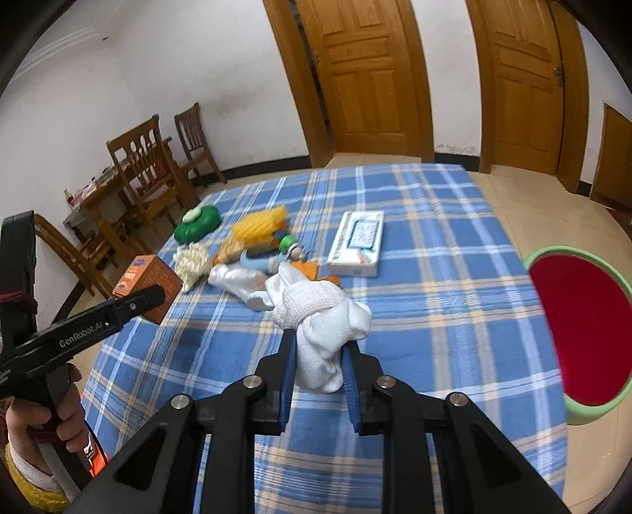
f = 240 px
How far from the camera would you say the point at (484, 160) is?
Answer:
It's about 1277 mm away.
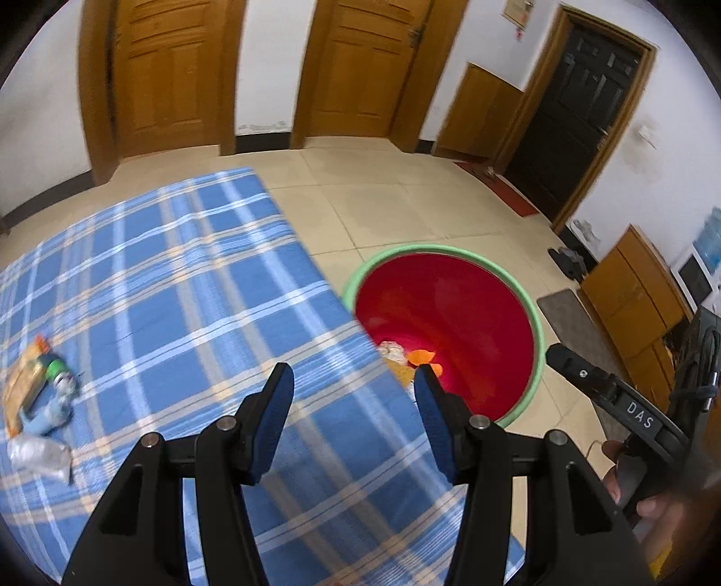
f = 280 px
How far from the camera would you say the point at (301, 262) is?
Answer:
It's about 249 mm away.
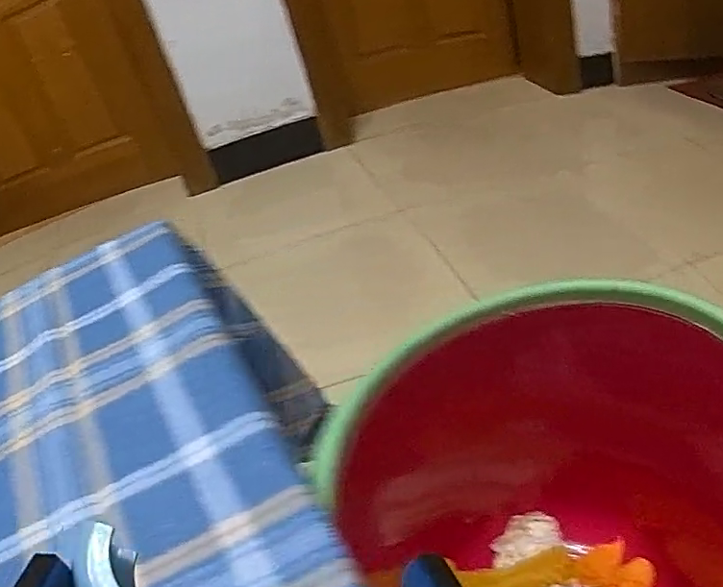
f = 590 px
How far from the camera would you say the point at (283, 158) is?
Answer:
It's about 1792 mm away.
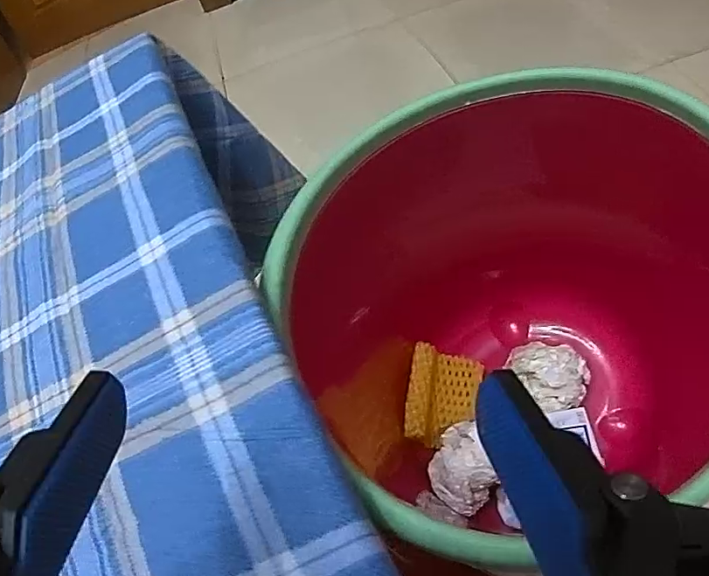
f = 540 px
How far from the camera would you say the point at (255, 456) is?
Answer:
It's about 166 mm away.
